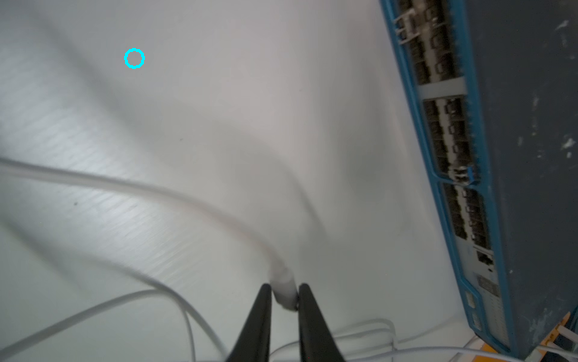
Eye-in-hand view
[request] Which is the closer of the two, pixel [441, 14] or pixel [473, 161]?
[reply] pixel [441, 14]
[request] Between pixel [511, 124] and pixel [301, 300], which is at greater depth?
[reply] pixel [511, 124]
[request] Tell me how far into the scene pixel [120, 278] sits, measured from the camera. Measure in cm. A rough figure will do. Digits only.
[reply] 12
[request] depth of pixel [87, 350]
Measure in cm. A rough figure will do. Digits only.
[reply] 12
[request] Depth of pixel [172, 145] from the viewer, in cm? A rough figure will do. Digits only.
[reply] 11
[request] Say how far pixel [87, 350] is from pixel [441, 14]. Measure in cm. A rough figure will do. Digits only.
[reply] 26
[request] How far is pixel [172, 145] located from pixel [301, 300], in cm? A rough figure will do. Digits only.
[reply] 10
